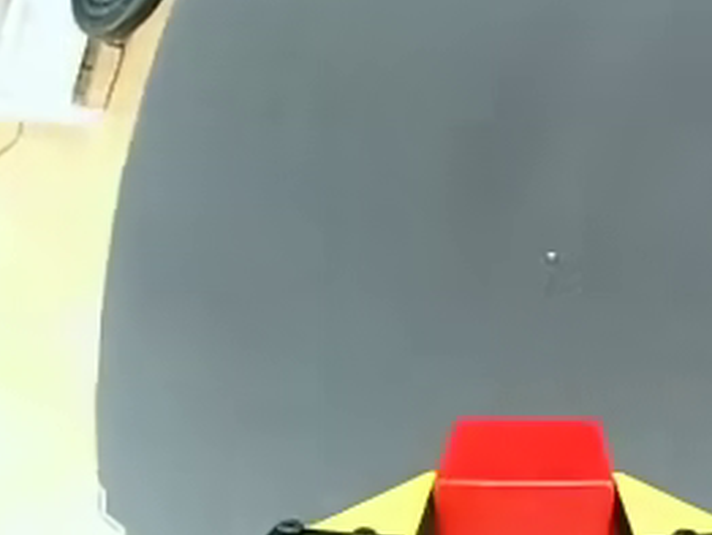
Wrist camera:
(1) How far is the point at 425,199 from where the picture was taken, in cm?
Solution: 26.1 cm
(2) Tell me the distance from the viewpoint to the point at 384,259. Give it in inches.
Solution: 10.8 in
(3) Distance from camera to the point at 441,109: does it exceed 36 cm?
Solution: No
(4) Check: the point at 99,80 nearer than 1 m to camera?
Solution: No
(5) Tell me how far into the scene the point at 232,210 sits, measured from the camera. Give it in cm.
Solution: 31.1 cm
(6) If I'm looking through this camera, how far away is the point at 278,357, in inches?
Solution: 12.1 in
